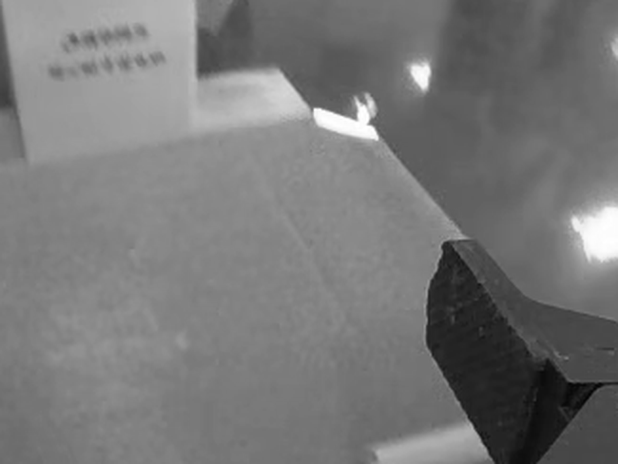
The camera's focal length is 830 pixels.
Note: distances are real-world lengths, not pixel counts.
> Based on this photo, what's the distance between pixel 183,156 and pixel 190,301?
0.23 meters.
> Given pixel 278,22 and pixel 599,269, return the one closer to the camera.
Pixel 599,269.
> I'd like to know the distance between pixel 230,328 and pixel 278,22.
2.02 meters.
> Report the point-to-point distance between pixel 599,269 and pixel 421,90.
0.74 meters.
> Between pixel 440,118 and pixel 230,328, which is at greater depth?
Pixel 440,118.
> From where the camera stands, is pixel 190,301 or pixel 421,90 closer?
Pixel 190,301.
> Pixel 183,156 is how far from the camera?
0.91 meters.
